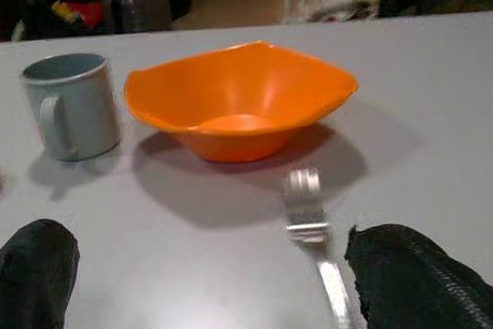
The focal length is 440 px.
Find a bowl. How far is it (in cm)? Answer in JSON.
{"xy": [232, 104], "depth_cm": 43.4}
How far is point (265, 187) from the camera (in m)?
0.343
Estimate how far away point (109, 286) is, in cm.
27.7
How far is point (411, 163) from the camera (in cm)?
34.7
